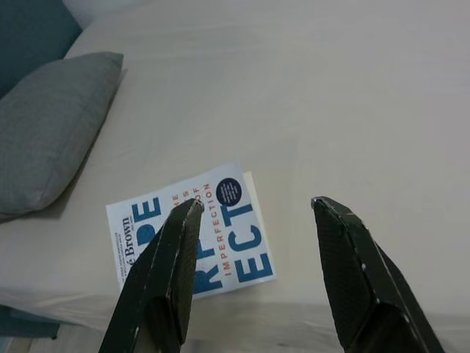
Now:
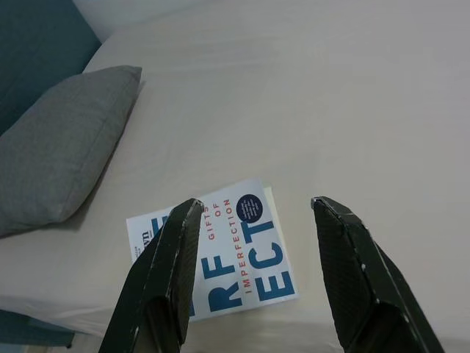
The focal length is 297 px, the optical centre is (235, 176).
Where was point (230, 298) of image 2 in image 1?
[210, 281]
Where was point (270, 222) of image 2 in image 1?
[249, 205]
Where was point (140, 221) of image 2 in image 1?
[120, 207]
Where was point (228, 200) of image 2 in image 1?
[208, 184]
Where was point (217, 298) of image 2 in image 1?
[198, 281]
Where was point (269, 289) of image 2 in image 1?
[248, 271]
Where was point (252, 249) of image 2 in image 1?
[232, 232]
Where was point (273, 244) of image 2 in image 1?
[252, 227]
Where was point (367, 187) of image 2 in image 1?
[346, 171]
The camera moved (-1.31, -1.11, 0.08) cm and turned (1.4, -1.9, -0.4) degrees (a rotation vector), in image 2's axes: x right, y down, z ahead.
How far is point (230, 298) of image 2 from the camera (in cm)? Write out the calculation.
In image 1: (210, 281)
Lens distortion: small
Corrected for the turn = (210, 281) rotated by (-1.4, 1.9, 0.4) degrees = (219, 289)
Disparity in x = 219 − 230 = -11 px
Pixels from centre = 219 − 235 = -16 px
Depth = (focal length × move right − pixels from centre × move ahead) ÷ disparity = (297 × (-1.31) − (-16) × 0.08) ÷ (-11) = (-389.07 − (-1.28)) ÷ (-11) = -387.79 ÷ (-11) = 35.3 cm
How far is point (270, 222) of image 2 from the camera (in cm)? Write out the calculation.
In image 1: (249, 205)
Lens distortion: small
Corrected for the turn = (249, 205) rotated by (-1.4, 1.9, 0.4) degrees = (259, 213)
Disparity in x = 259 − 270 = -11 px
Pixels from centre = 259 − 235 = 24 px
Depth = (focal length × move right − pixels from centre × move ahead) ÷ disparity = (297 × (-1.31) − 24 × 0.08) ÷ (-11) = (-389.07 − 1.92) ÷ (-11) = -390.99 ÷ (-11) = 35.5 cm
